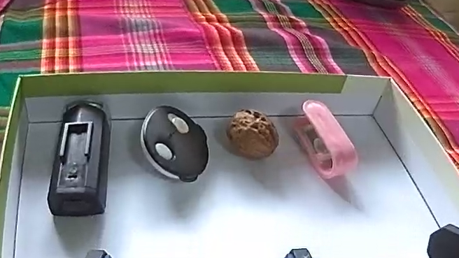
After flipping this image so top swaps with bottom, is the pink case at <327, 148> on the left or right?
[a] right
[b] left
a
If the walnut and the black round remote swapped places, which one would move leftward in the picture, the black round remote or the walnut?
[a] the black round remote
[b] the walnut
b
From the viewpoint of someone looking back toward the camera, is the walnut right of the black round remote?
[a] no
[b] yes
a
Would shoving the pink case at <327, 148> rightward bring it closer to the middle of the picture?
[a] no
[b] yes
a
